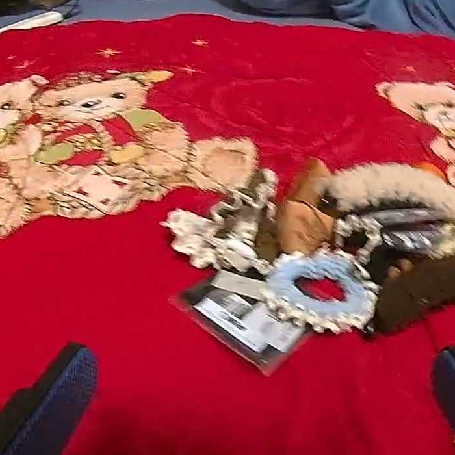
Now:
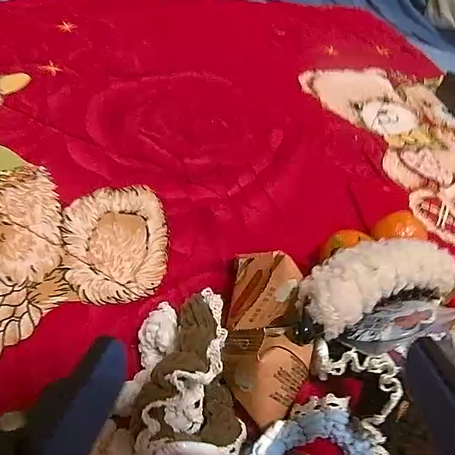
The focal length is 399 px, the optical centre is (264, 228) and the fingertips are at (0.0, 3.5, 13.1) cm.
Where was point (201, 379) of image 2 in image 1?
[253, 210]
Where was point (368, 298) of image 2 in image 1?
[372, 191]
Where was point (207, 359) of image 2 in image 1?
[256, 195]
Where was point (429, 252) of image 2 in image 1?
[433, 179]
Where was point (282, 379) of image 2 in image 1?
[304, 224]
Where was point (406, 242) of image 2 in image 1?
[413, 169]
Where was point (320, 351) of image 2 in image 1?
[338, 223]
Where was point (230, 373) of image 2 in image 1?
[276, 220]
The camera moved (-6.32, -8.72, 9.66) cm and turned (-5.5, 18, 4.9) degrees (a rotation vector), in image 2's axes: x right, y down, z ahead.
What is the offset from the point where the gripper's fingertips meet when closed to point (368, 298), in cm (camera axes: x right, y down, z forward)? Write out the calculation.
In image 1: (372, 191)
Lens distortion: small
Without the rotation = (372, 191) rotated by (5.5, -18, -4.9) degrees = (240, 150)
Disparity in y = 150 − 298 = -148 px
Pixels from centre = 150 − 228 = -78 px
Depth = (focal length × move down − pixels from centre × move ahead) ÷ disparity = (399 × (-8.72) − (-78) × 9.66) ÷ (-148) = (-3479.28 − (-753.48)) ÷ (-148) = -2725.8 ÷ (-148) = 18.4 cm
Right of the camera ≈ 5.0 cm
Down from the camera ≈ 3.3 cm
Offset = (right, down, depth) − fingertips = (5.0, 3.3, 18.4) − (0.0, 3.5, 13.1) = (5.0, -0.2, 5.3) cm
Between the fingers? no
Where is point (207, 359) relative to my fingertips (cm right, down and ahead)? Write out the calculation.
In image 1: (256, 195)
Lens distortion: small
Without the rotation = (256, 195) rotated by (5.5, -18, -4.9) degrees = (120, 159)
Disparity in y = 159 − 359 = -200 px
Pixels from centre = 159 − 228 = -69 px
Depth = (focal length × move down − pixels from centre × move ahead) ÷ disparity = (399 × (-8.72) − (-69) × 9.66) ÷ (-200) = (-3479.28 − (-666.54)) ÷ (-200) = -2812.74 ÷ (-200) = 14.1 cm
Right of the camera ≈ -2.1 cm
Down from the camera ≈ 4.8 cm
Offset = (right, down, depth) − fingertips = (-2.1, 4.8, 14.1) − (0.0, 3.5, 13.1) = (-2.1, 1.3, 1.0) cm
Between the fingers? maybe
